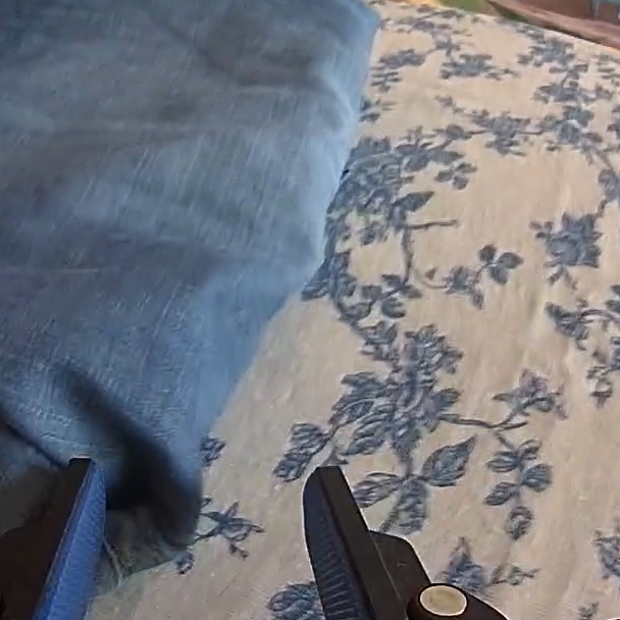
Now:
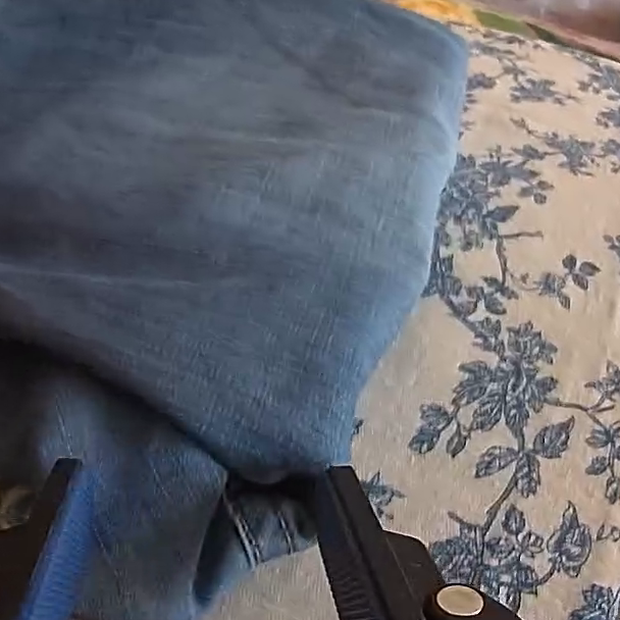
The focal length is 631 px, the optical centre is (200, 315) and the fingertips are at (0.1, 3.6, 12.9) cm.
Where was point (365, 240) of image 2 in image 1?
[241, 230]
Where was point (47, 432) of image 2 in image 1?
out of view
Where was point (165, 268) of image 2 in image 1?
[20, 262]
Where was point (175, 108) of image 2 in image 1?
[58, 100]
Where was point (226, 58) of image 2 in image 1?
[114, 43]
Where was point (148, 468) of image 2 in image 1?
out of view
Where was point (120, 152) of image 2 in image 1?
out of view
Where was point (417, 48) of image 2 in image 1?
[317, 18]
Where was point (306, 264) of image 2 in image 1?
[169, 253]
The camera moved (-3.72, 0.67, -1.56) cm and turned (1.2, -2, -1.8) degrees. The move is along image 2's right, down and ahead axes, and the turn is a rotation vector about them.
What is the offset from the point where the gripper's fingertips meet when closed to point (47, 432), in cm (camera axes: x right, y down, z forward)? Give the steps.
Same point in image 1: out of view, so can't triangulate
Depth by eye ≈ 16.5 cm
Right of the camera ≈ -4.1 cm
Down from the camera ≈ 3.2 cm
Offset = (right, down, depth) − fingertips = (-4.1, 3.2, 16.5) − (0.1, 3.6, 12.9) = (-4.2, -0.4, 3.6) cm
Between the fingers? no
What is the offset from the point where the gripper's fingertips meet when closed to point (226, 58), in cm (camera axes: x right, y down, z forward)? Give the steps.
Same point in image 1: (114, 43)
Lens distortion: too large to triangulate
Depth by eye ≈ 28.5 cm
Right of the camera ≈ 1.3 cm
Down from the camera ≈ -12.3 cm
Offset = (right, down, depth) − fingertips = (1.3, -12.3, 28.5) − (0.1, 3.6, 12.9) = (1.2, -15.9, 15.6) cm
Between the fingers? no
